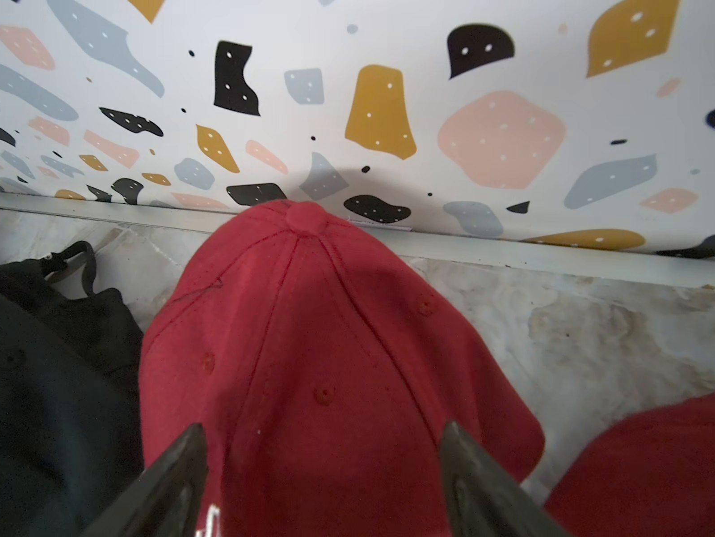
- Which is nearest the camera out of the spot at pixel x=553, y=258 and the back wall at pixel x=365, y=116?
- the back wall at pixel x=365, y=116
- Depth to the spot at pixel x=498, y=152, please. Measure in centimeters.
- ~16.4 cm
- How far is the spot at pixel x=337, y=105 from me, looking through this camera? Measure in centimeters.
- ~15.8 cm
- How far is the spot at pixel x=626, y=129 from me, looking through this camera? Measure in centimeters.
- ~14.4 cm
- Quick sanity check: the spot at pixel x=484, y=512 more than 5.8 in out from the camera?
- no
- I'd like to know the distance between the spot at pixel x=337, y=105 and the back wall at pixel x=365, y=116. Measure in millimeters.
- ~16 mm
